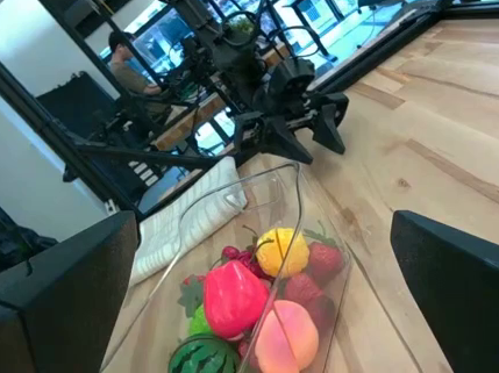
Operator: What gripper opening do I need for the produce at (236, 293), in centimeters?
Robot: 5.2
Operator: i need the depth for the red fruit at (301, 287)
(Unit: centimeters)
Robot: 33.1
